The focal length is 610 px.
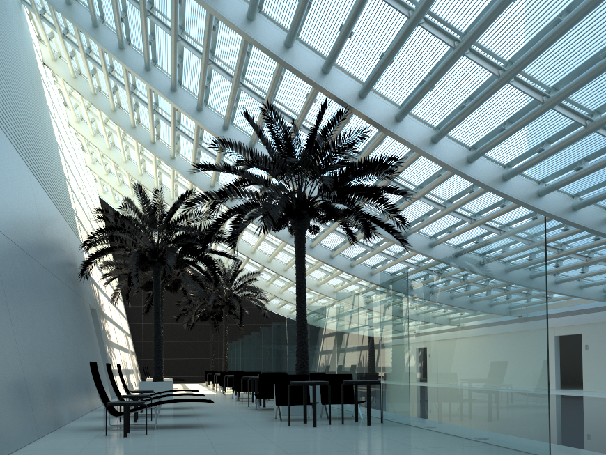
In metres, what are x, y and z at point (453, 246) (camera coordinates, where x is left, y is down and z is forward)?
(-5.13, 0.66, 21.01)

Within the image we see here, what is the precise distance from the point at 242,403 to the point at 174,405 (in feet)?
6.39

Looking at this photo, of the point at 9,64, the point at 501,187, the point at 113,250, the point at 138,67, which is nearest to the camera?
the point at 501,187

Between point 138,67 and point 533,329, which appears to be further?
point 138,67

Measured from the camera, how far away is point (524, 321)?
7.01 m

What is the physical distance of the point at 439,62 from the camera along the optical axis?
41.6 ft

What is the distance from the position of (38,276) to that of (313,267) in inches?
708

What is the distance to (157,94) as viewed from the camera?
22.0 metres

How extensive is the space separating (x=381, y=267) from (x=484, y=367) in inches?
680

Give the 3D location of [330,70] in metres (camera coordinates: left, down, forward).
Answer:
(-0.59, -3.32, 14.13)

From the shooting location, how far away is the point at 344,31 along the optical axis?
499 inches

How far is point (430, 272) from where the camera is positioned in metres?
9.66

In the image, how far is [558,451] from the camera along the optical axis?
675cm

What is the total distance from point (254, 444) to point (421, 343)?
3489 mm

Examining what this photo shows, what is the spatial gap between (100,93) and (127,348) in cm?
1446

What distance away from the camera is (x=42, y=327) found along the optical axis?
36.1 feet

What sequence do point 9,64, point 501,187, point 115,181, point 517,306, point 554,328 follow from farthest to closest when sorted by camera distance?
point 115,181 > point 554,328 > point 9,64 > point 501,187 > point 517,306

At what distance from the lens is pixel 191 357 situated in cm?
4196

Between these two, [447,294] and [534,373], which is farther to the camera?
[447,294]

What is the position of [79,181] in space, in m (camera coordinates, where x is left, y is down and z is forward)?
(10.36, -2.06, 29.08)

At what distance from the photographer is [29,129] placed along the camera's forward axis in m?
16.4

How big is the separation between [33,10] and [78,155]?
1112cm

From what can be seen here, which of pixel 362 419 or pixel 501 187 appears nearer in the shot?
pixel 362 419
